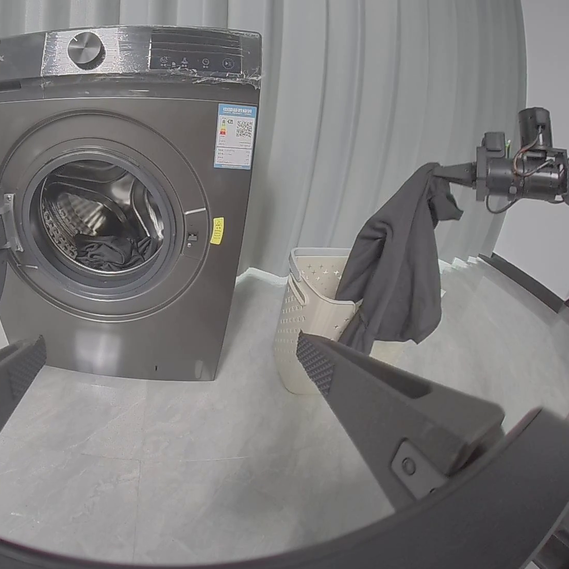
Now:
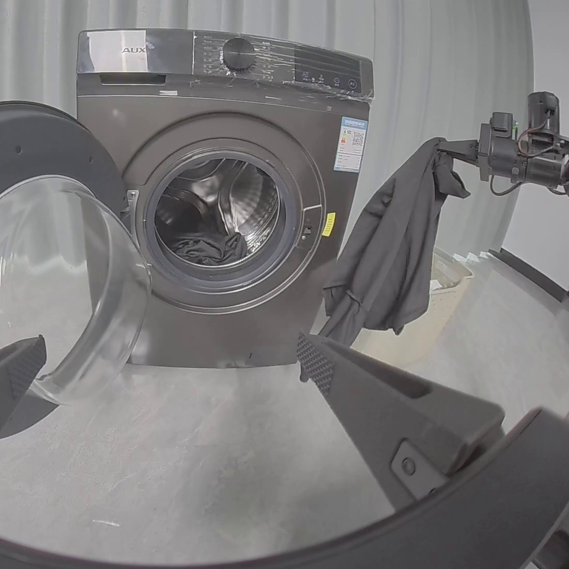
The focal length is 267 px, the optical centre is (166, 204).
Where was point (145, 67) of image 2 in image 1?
[2, 74]
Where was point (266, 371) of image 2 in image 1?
[180, 386]
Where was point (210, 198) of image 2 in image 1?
[126, 201]
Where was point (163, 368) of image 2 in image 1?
[72, 372]
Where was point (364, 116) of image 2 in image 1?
[252, 102]
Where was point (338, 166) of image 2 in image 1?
[219, 162]
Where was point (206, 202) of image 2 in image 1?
[121, 206]
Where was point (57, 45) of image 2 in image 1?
out of view
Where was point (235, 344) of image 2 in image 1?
[137, 354]
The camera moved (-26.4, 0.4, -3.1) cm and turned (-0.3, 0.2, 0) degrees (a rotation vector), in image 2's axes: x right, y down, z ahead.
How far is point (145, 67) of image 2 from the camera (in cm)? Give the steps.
Same point in image 1: (2, 74)
Lens distortion: too large to triangulate
Depth by eye ≈ 44.1 cm
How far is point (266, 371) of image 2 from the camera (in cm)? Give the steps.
Same point in image 1: (180, 386)
Lens distortion: too large to triangulate
Depth by eye ≈ 69.0 cm
